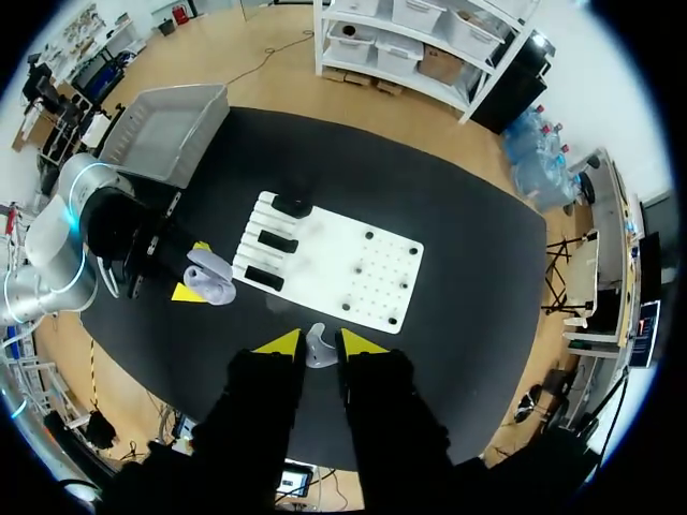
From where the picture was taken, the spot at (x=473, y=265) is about 14.5 inches away.
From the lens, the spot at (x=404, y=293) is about 14.0 inches away.
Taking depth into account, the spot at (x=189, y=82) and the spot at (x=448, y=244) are 93.4 inches apart.
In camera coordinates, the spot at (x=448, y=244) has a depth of 14.7 inches.
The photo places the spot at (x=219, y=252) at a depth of 14.3 inches.
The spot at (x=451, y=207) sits 15.2 inches from the camera.
